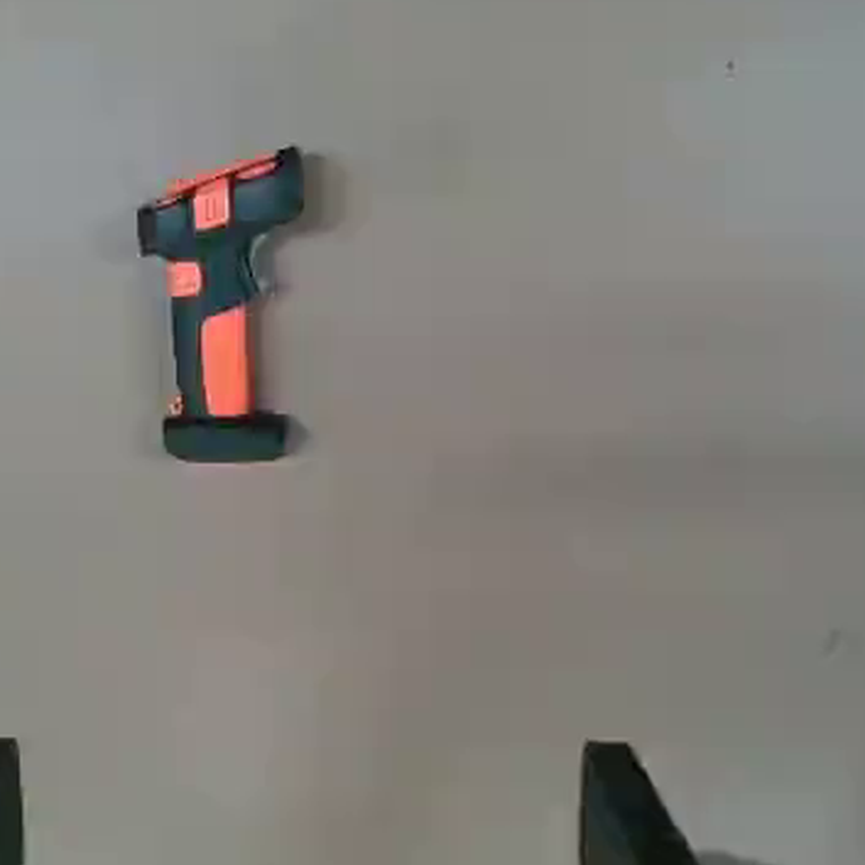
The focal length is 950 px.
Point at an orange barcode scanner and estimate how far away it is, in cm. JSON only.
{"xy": [209, 226], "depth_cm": 57.6}
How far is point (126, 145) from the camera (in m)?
0.593
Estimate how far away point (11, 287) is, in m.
0.615
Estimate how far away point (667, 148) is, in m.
0.585
